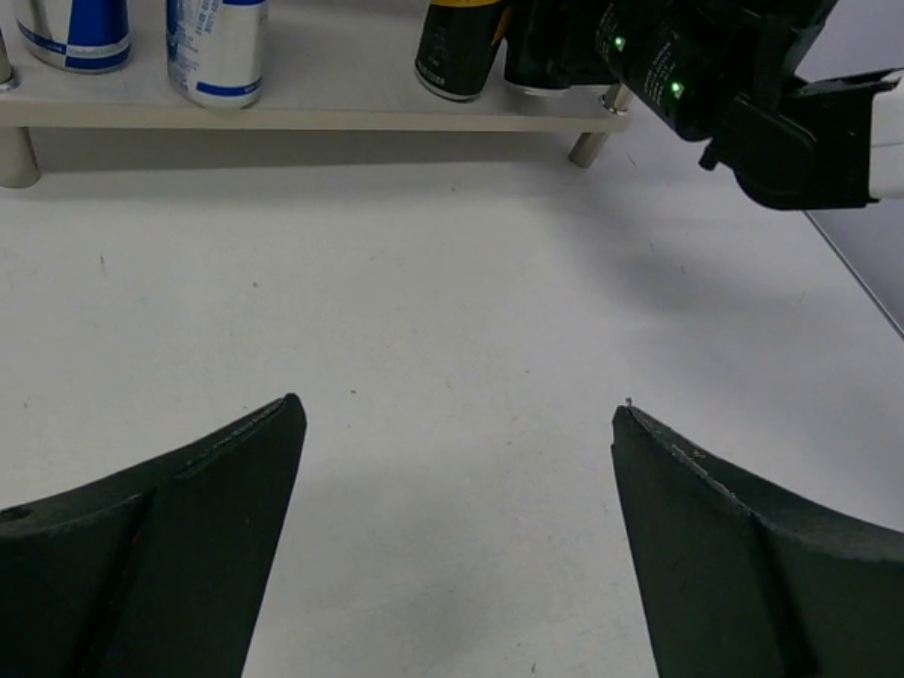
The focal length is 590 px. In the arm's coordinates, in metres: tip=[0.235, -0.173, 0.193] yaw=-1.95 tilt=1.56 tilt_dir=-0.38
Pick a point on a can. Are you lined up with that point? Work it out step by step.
Can: pixel (467, 18)
Where the gripper would land if it went straight down: (324, 603)
Error right in the image ≈ 0.008 m
Error up in the image ≈ 0.340 m
Image right, in the arm's axes = (cos(yaw), sin(yaw)) = (cos(-1.95), sin(-1.95)) = (-0.370, -0.929)
Image up, in the arm's axes = (-sin(yaw), cos(yaw)) = (0.929, -0.370)
Move = error right * image right + error up * image up = 0.008 * (-0.370, -0.929) + 0.340 * (0.929, -0.370) = (0.313, -0.133) m
Goal = tip + move = (0.235, -0.173) + (0.313, -0.133) = (0.548, -0.306) m
Distance to move = sqrt(0.313^2 + (-0.133)^2) = 0.340 m
Lined up (within 0.02 m)? 0.340 >= 0.02, so no
